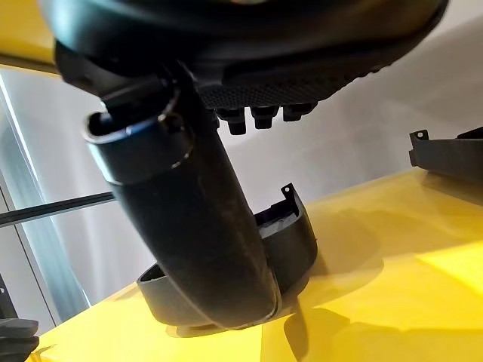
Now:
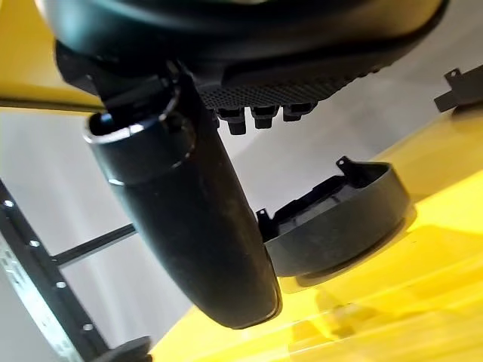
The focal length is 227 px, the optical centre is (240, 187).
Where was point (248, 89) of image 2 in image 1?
on the gripper
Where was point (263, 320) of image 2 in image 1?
on the gripper
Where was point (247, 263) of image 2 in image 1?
on the gripper
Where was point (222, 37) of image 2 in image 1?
on the gripper
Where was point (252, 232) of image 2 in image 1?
on the gripper
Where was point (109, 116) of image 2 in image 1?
on the gripper
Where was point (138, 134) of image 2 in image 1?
on the gripper
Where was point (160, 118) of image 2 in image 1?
on the gripper
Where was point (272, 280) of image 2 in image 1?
on the gripper
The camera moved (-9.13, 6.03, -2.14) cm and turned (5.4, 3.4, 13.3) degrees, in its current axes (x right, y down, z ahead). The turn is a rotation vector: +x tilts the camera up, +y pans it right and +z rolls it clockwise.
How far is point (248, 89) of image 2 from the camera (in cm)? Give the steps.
Same point in image 1: it moves with the camera, so can't triangulate
Estimated depth ~ 6.3 cm
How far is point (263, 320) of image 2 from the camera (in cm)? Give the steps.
Same point in image 1: it moves with the camera, so can't triangulate
Estimated depth ~ 8.6 cm
